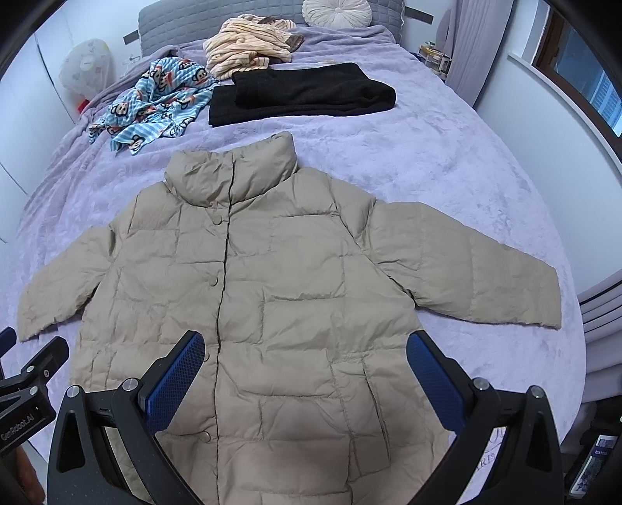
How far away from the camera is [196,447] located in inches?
7.74

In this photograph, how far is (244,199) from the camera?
0.355 meters

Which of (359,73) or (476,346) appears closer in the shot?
(476,346)

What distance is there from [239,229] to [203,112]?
461 mm

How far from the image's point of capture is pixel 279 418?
21.9 cm

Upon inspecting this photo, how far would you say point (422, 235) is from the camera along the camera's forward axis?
310 mm

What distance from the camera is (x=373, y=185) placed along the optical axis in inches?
15.31

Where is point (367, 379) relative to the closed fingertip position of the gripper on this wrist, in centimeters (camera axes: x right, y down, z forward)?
(6.8, 9.3, 11.1)

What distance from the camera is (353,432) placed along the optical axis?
208 millimetres

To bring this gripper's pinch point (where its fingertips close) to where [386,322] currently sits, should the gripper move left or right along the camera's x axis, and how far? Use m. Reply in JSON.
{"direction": "right", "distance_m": 0.091}

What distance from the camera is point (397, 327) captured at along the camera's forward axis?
0.258 m

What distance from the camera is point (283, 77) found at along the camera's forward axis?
51.9cm

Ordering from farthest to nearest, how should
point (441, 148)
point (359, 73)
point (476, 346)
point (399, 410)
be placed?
1. point (359, 73)
2. point (441, 148)
3. point (476, 346)
4. point (399, 410)

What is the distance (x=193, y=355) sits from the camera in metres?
0.098

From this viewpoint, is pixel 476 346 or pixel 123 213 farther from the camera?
pixel 123 213

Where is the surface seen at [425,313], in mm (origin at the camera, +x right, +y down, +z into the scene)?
(161, 66, 289)

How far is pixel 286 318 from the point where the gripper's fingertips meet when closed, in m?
0.151

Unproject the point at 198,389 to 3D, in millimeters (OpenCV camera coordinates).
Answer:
(-127, 147, 230)

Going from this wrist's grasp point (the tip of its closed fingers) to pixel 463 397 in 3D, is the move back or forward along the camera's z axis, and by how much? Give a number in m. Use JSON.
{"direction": "back", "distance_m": 0.073}

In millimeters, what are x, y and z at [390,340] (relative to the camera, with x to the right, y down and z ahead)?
(98, 89, 254)

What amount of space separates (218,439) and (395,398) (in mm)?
209

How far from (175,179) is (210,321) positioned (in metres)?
0.246

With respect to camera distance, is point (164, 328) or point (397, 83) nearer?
point (164, 328)

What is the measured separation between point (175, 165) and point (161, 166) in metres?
0.123

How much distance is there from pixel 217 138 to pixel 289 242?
316 millimetres

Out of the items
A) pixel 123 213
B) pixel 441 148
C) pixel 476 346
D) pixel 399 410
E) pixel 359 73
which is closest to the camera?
pixel 399 410

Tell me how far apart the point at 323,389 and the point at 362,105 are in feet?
2.034
